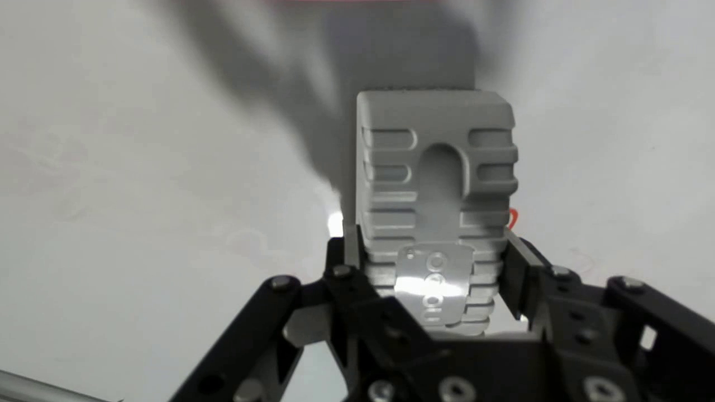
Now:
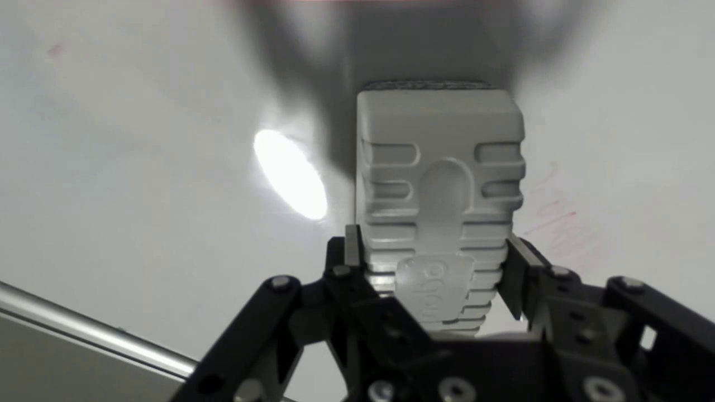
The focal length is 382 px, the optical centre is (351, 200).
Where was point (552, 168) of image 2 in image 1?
hidden
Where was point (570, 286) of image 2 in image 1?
on the gripper
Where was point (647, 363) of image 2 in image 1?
on the gripper
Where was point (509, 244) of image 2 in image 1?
on the gripper
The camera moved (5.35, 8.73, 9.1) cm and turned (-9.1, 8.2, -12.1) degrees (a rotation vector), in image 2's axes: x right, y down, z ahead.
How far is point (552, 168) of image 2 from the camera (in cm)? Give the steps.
Same point in image 1: hidden, so can't triangulate
Depth by eye: about 19.2 cm
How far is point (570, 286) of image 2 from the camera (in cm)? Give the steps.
Same point in image 1: it moves with the camera, so can't triangulate
Depth by eye: about 12.1 cm
